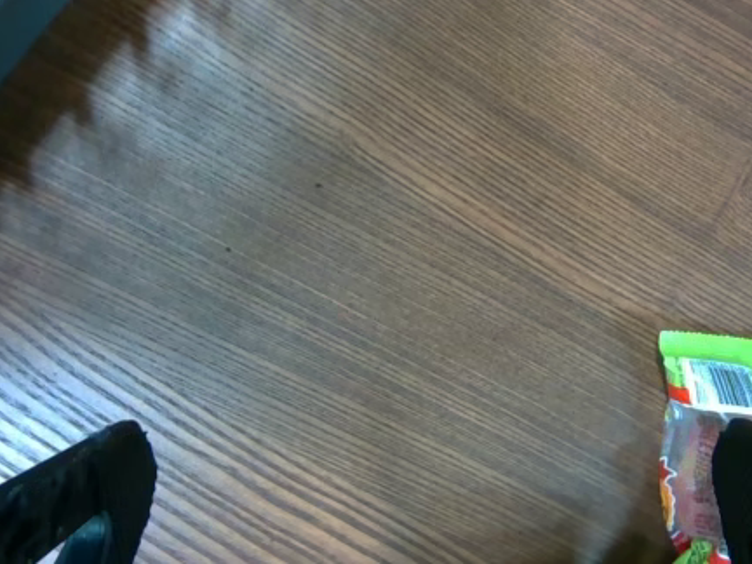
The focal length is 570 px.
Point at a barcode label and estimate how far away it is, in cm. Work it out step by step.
Pixel: (723, 383)
Edges: (726, 412), (730, 365)
Size in pixels = √((730 − 726)² + (412 − 365)²) = 47 px
Physical size ≈ 2.1 cm
Depth = focal length × physical size ÷ size in pixels = 570 × 2.1 ÷ 47 = 25.5 cm
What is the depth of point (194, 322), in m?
0.23
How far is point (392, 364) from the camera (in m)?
0.24
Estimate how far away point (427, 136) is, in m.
0.25
